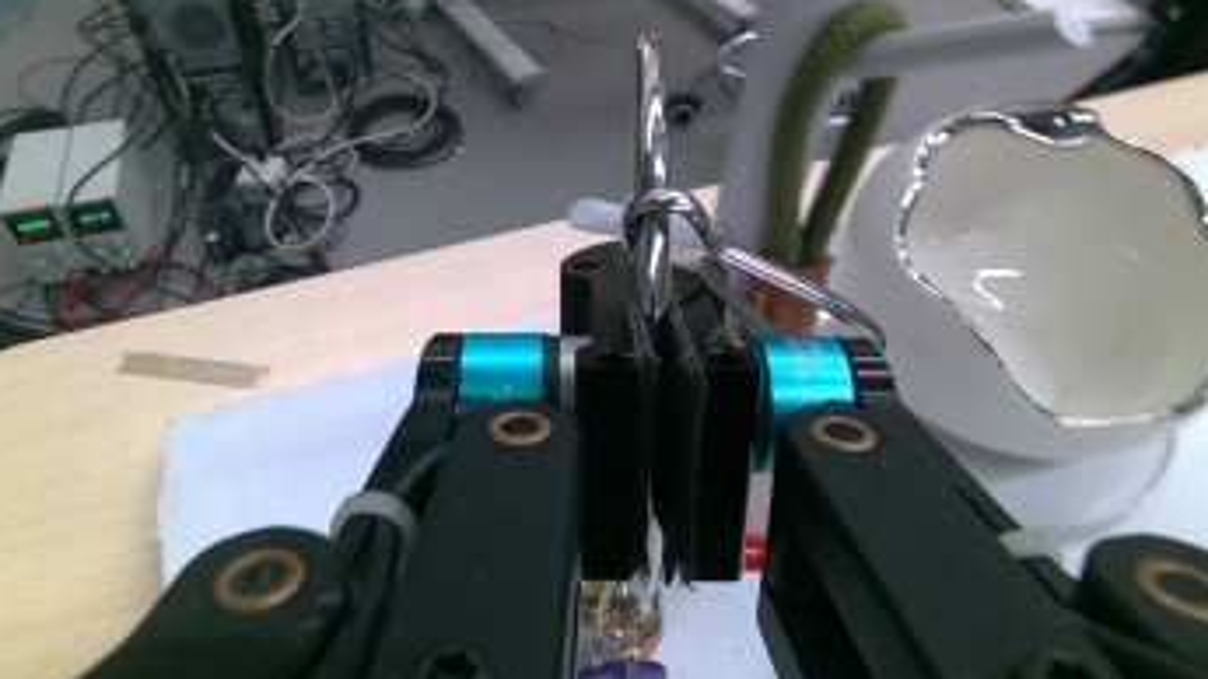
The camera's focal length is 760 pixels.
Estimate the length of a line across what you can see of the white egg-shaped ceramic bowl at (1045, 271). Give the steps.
True span ~ 12.3 cm
Edge pixels: (939, 129), (1147, 440)
Span in pixels = sqrt((1147 - 939)**2 + (440 - 129)**2) = 374 px
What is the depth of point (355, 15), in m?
1.491
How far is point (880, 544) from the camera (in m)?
0.057
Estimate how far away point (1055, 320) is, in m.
0.320
